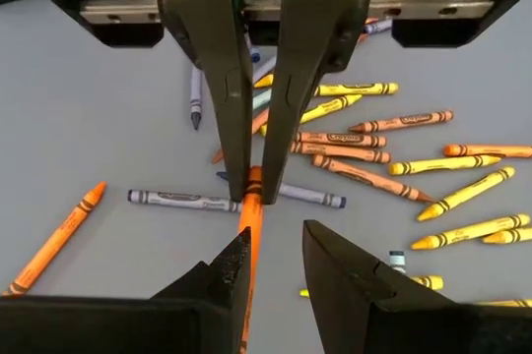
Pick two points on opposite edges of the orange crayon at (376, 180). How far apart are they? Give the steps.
Physical span ~ 9.2 cm
Endpoints: (312, 158), (433, 201)
Span in pixels = sqrt((433 - 312)**2 + (201 - 158)**2) = 128 px
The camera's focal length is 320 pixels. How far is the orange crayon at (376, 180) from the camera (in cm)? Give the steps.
Depth = focal length * physical span / span in pixels = 320 * 9.2 / 128 = 23.0 cm
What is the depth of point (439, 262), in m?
0.21
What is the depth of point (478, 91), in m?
0.28
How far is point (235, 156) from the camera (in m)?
0.13
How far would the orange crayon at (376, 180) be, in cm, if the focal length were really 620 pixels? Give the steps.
Depth = focal length * physical span / span in pixels = 620 * 9.2 / 128 = 44.6 cm
